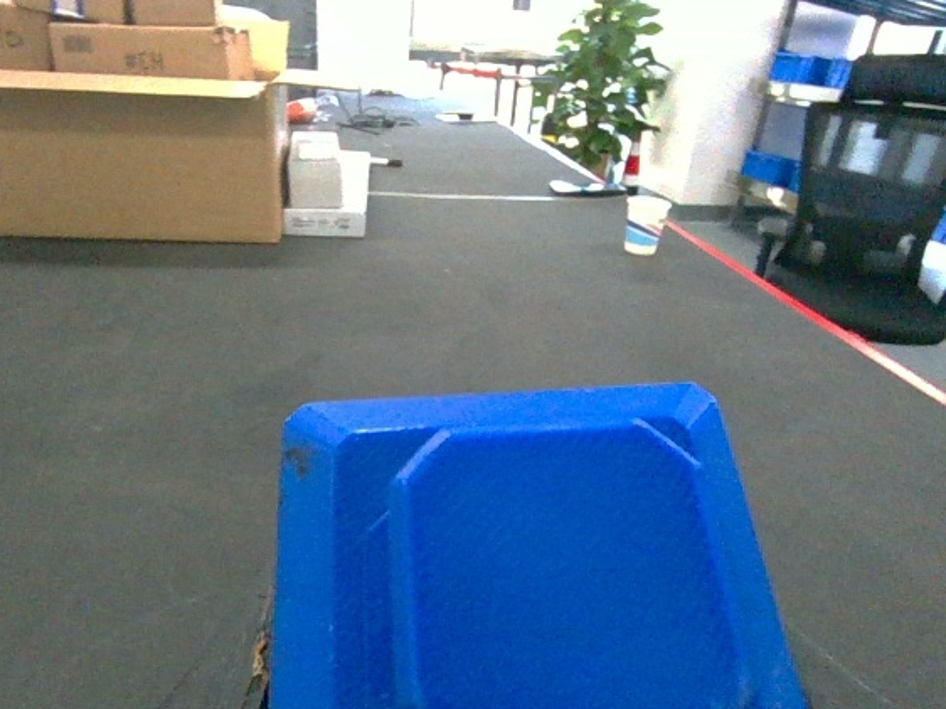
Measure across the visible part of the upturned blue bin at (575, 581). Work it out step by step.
True span ≈ 4.8 cm
Edges: (276, 581), (770, 581)
Span in the image = 770 − 276 = 494 px
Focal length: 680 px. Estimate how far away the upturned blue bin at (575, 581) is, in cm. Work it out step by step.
Depth = focal length × true span ÷ span in the image = 680 × 4.8 ÷ 494 = 6.6 cm
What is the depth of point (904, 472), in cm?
64.3
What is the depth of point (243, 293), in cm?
93.8
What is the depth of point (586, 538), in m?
0.07
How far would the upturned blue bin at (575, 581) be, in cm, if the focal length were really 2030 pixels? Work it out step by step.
Depth = focal length × true span ÷ span in the image = 2030 × 4.8 ÷ 494 = 19.7 cm
